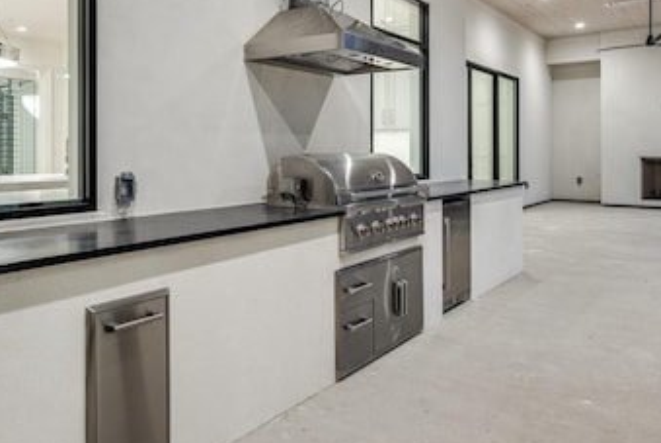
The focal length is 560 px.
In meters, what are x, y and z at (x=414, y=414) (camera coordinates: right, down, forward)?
(0.38, 0.88, 2.77)

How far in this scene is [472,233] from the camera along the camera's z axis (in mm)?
4673

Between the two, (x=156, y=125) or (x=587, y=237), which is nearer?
(x=156, y=125)

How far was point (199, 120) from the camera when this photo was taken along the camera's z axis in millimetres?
2973

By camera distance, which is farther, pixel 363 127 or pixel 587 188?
pixel 587 188

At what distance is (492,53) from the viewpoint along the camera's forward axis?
362 inches

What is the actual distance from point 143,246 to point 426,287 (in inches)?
93.6

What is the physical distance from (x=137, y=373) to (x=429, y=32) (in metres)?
4.33

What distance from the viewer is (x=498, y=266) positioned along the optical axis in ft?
16.9

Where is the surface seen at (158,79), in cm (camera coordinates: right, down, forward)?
(-87, -72, 272)

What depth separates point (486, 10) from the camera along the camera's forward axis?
8.90m

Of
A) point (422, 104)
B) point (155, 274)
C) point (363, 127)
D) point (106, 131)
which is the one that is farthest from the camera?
point (422, 104)

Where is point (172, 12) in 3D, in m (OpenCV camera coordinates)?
(-0.82, -1.08, 2.75)

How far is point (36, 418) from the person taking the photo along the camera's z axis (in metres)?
1.73

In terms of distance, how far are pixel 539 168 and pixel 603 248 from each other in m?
4.88

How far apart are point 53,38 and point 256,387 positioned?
25.0 ft

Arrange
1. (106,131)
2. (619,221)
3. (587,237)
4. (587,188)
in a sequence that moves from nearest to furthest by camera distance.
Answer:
(106,131), (587,237), (619,221), (587,188)

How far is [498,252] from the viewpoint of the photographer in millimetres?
5145

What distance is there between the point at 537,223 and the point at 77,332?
8.20 metres

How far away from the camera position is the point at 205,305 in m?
2.29

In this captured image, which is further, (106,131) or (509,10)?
(509,10)

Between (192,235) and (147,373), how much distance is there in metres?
0.51

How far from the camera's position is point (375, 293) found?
337 cm
